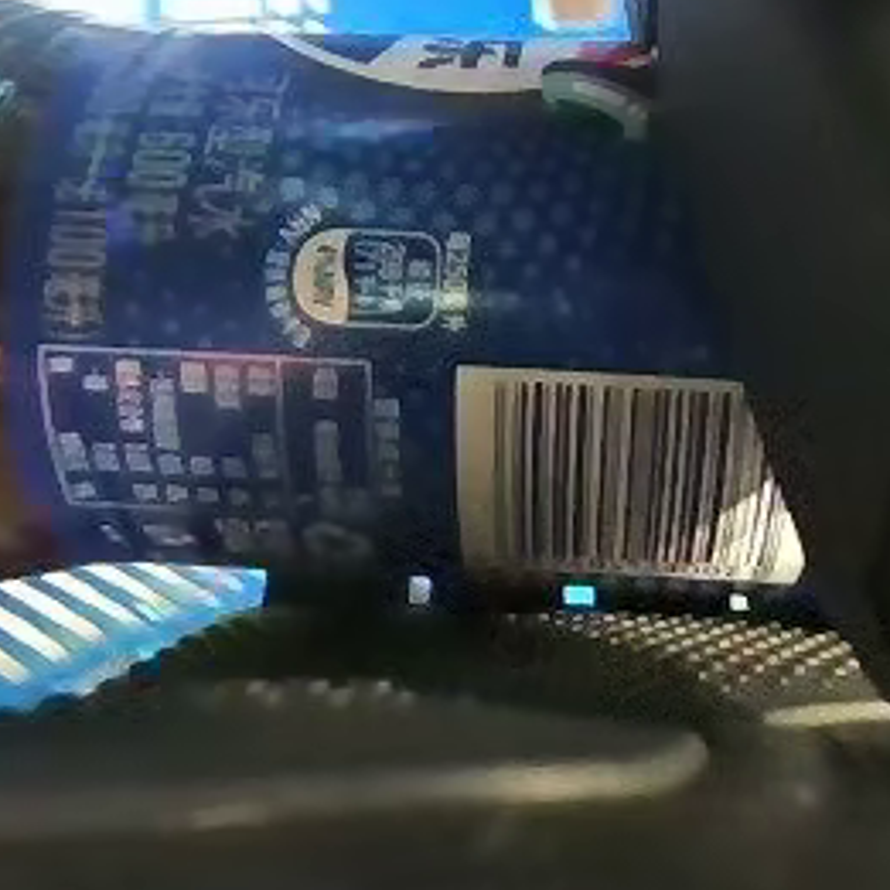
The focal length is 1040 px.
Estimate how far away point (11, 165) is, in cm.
7.6
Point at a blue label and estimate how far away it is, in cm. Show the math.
Location: (274, 240)
Edge pixels: (8, 294), (707, 314)
Apparent size = sqrt((707 - 8)**2 + (314 - 294)**2) = 699 px
Actual size ~ 4.9 cm
Depth = focal length * actual size / apparent size = 1040 * 4.9 / 699 = 7.3 cm
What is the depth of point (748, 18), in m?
0.062
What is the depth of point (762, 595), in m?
0.080
